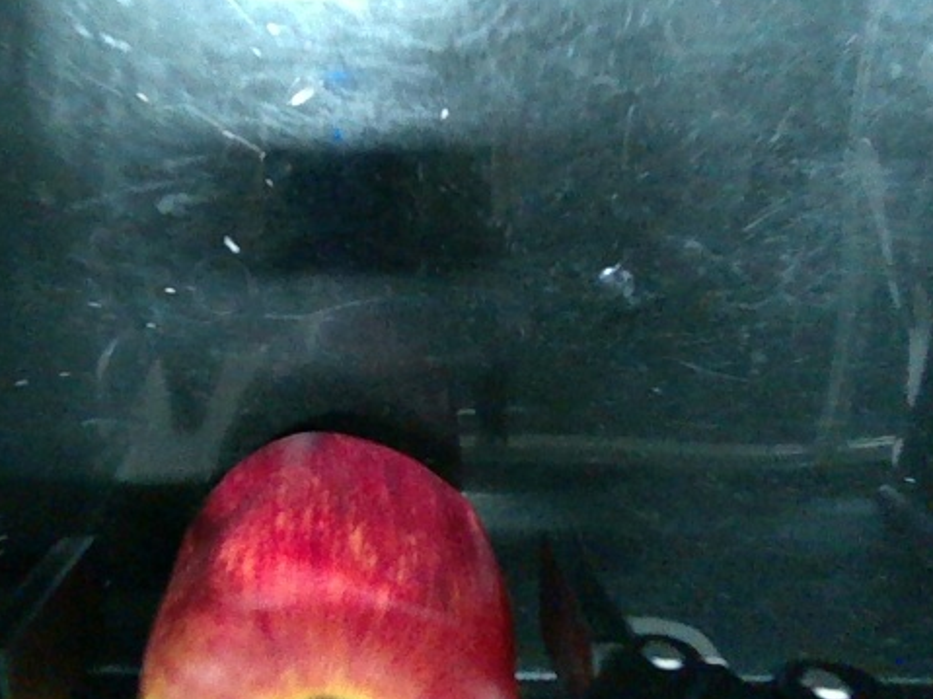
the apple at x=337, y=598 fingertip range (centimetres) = 3.8
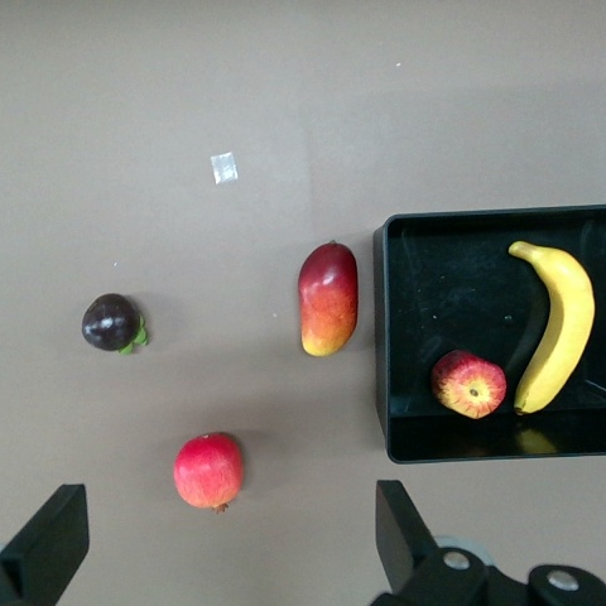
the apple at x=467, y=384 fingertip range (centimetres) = 40.9
